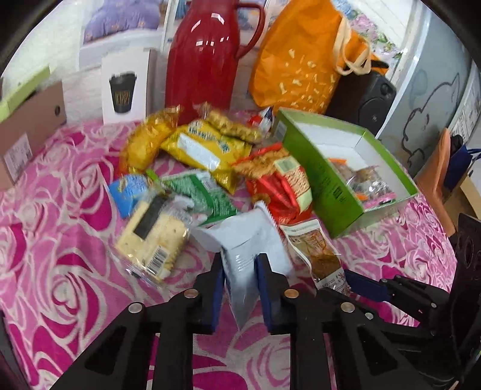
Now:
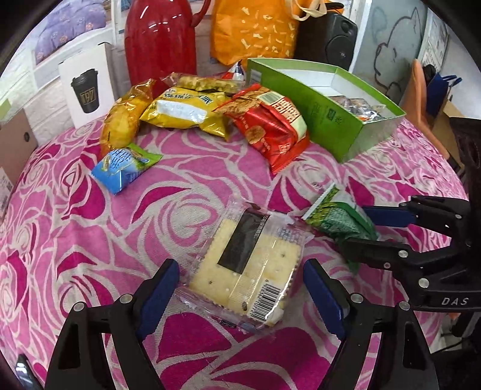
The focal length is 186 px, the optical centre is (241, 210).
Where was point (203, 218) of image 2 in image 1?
[189, 265]
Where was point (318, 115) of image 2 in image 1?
[326, 189]
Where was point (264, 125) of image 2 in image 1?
[271, 195]
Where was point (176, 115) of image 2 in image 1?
[192, 155]
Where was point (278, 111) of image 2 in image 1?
[289, 183]
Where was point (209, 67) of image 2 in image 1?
[244, 101]
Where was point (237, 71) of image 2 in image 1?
[266, 116]
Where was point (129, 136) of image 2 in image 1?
[146, 162]
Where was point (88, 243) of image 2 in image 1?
[88, 251]
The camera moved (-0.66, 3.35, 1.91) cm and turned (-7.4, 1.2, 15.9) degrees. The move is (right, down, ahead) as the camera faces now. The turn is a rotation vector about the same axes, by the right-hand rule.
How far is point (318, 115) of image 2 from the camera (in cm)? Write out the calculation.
Same point in image 1: (326, 189)
Lens distortion: too large to triangulate
Depth by eye ≈ 18.5 cm
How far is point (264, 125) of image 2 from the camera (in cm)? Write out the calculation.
Same point in image 1: (271, 195)
Lens distortion: too large to triangulate
Depth by eye ≈ 16.1 cm
